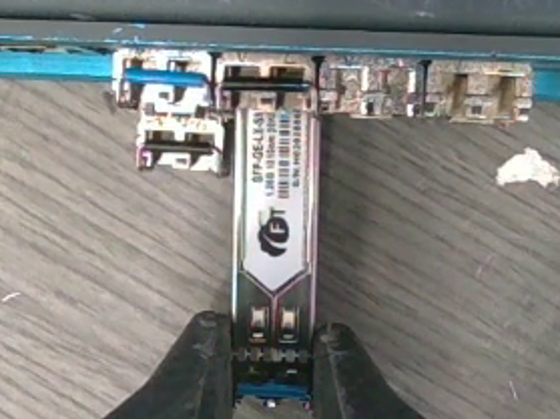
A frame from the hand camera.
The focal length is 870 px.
<question>Estimate the real-world distance between point (267, 149) and point (392, 269). In inches, please.</question>
<answer>about 1.3 inches</answer>
<question>What is the depth value of point (191, 181)? In inches, please.</question>
<answer>about 6.0 inches</answer>
<question>Please tell me the depth of point (502, 269) as seen from the camera. In inches, please.</question>
<answer>about 5.8 inches</answer>
<question>How far is point (422, 299) from me, looking through this camera? In inches, please.</question>
<answer>about 5.9 inches</answer>
